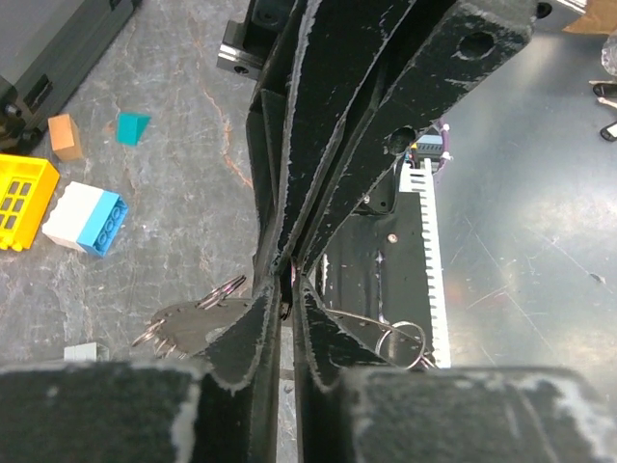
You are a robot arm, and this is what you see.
Could you estimate how far the spot at (441, 126) is from the camera? Roughly is fine. about 53 cm
How far does the camera sit from the spot at (209, 160)? Roughly is fine. about 50 cm
Determine whether the spot at (343, 123) is located at a distance greater than 7.7 cm from the camera. Write 1 for yes and 0 for no. 1
Determine the distance from the spot at (209, 160) to the spot at (547, 433). Roughly is fine. about 50 cm
The spot at (77, 149) vs the spot at (547, 433), which is nearer the lens? the spot at (547, 433)
What is the distance between the camera and the spot at (119, 231)? Roughly is fine. about 46 cm
